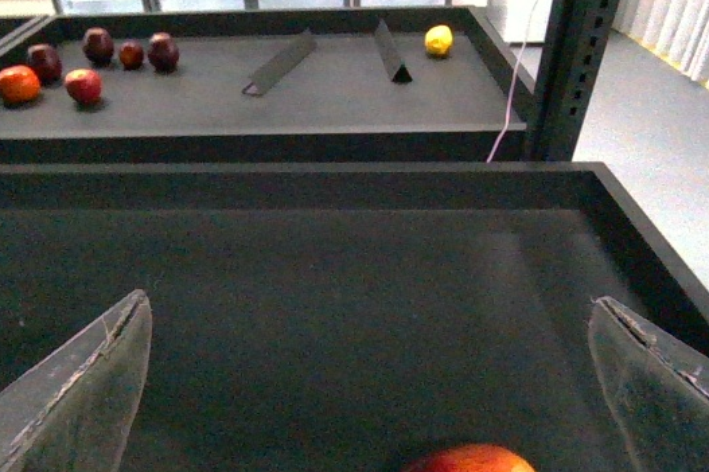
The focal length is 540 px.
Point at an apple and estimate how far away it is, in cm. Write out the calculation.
Pixel: (81, 81)
Edge pixels: (65, 87), (101, 87)
Size in the image = 101 - 65 = 36 px
Actual size ≈ 7.0 cm
Depth = focal length · actual size / size in the image = 540 · 7.0 / 36 = 105.0 cm
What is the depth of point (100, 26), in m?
1.415
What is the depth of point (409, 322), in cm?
62.1
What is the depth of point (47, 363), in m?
0.076
